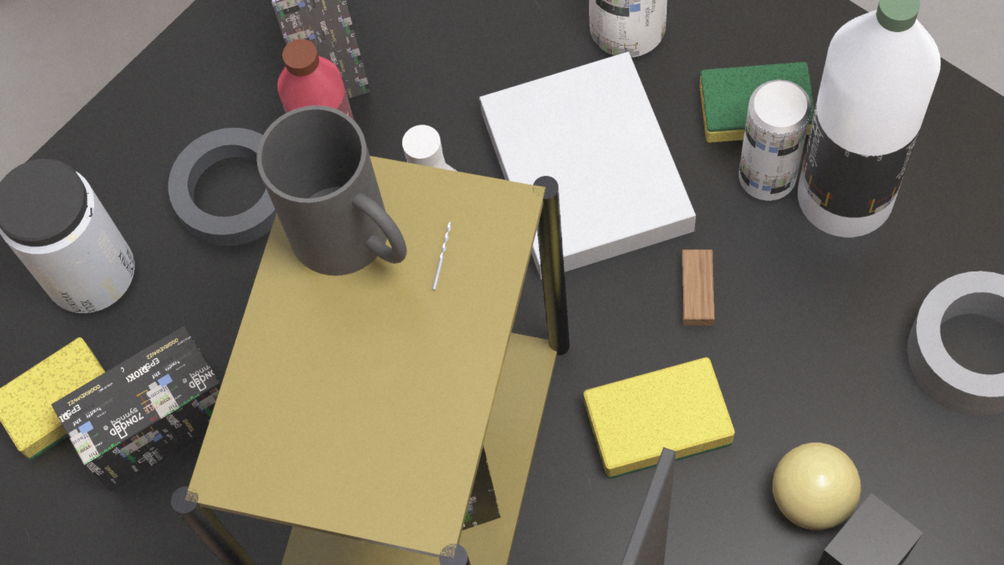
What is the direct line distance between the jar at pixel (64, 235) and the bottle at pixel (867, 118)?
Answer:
0.7 metres
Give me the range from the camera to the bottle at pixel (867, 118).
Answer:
1.3 metres
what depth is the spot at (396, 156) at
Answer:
1.5 metres
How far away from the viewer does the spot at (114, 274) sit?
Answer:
1.5 metres
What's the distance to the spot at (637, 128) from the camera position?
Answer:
1.5 metres
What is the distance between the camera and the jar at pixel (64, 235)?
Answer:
1.4 metres
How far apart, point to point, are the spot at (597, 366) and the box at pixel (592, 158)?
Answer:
0.2 metres
